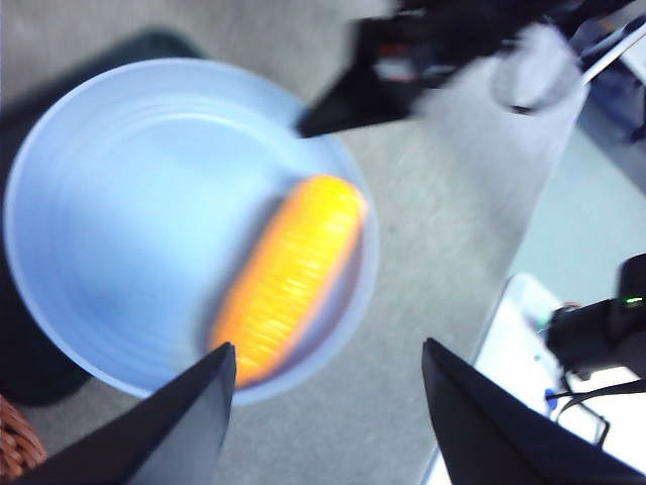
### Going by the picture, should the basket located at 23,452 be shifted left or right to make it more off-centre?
Left.

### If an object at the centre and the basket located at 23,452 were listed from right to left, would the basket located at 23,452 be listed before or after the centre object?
After.

